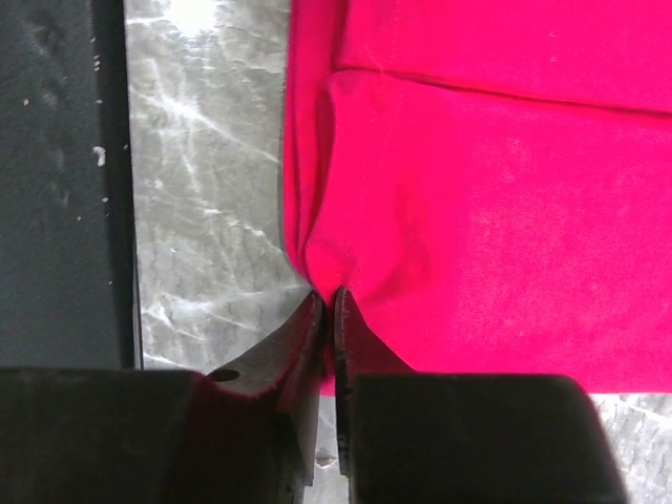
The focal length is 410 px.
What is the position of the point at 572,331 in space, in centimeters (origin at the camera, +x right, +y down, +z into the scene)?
(9.3, 3.3, 16.7)

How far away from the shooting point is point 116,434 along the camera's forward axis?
3.1cm

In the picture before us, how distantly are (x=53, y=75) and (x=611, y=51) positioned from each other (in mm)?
168

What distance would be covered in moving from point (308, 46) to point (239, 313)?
0.092 m

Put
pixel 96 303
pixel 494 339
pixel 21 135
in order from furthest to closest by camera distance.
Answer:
1. pixel 494 339
2. pixel 96 303
3. pixel 21 135

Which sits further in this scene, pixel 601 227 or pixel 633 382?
pixel 633 382

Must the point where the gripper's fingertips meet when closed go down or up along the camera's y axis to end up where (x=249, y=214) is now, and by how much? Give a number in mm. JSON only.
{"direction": "up", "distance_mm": 30}

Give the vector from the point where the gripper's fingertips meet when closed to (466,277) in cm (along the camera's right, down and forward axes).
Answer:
(5.0, -0.8, 0.2)

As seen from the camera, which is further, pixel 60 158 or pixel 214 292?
pixel 214 292

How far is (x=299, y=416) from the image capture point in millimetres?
89

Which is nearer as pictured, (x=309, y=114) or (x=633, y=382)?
(x=309, y=114)

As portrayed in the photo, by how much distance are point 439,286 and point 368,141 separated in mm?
58

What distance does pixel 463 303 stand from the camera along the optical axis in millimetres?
155

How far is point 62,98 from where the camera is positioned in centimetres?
11.6

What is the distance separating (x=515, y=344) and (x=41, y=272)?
173 mm

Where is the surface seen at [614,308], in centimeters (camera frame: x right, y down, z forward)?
(11.0, 2.4, 16.6)

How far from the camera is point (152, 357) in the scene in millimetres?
150

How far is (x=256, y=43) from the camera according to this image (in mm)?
120

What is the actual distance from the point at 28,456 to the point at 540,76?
15.0cm

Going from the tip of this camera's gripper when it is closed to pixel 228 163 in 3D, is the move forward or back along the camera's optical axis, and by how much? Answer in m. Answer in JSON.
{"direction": "back", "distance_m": 0.019}

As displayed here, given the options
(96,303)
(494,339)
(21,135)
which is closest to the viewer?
(21,135)

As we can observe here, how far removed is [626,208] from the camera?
0.152m

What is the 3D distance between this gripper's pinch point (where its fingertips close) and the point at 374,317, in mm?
18

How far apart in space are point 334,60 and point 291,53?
0.013 metres

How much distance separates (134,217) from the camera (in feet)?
0.434

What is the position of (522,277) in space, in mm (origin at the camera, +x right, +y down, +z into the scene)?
(68, 11, 156)

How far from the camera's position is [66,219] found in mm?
128
